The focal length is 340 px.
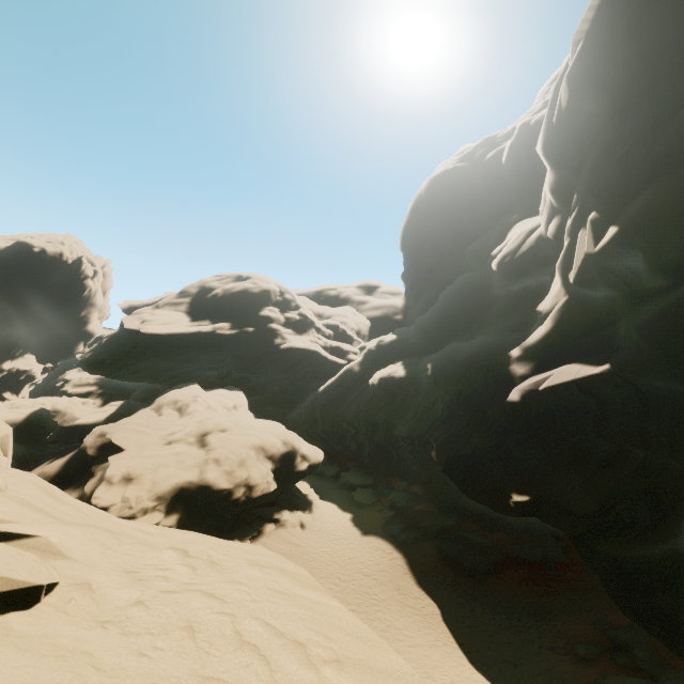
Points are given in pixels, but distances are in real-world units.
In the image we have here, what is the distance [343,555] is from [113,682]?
2365 cm

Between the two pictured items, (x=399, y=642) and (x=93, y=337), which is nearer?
(x=399, y=642)

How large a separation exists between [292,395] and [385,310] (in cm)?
3414

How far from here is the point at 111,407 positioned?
53438 mm

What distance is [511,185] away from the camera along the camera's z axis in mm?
46406

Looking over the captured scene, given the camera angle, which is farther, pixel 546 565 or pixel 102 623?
pixel 546 565

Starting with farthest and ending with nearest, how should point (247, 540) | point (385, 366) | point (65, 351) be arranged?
1. point (65, 351)
2. point (385, 366)
3. point (247, 540)

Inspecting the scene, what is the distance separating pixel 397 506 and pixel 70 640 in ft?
98.1

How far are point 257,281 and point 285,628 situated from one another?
49679 millimetres

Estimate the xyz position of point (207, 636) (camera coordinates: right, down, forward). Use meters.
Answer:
(-1.56, 3.42, 3.97)

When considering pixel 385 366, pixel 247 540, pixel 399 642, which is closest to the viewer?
pixel 399 642

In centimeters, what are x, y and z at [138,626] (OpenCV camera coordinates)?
(-234, 328, 394)

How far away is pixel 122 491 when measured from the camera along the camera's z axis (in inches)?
829

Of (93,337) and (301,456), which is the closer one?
(301,456)

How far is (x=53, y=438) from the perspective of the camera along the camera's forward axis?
50.1 metres

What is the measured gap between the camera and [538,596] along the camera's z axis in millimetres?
20594

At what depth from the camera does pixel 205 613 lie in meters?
4.25

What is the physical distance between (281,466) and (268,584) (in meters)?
24.2

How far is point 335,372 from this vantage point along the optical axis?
54281 mm

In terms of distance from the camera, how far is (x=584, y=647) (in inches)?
651

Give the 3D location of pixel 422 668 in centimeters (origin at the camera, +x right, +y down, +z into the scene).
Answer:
(347, 1405, 1472)

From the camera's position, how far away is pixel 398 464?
36844mm

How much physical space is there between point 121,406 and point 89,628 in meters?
58.2
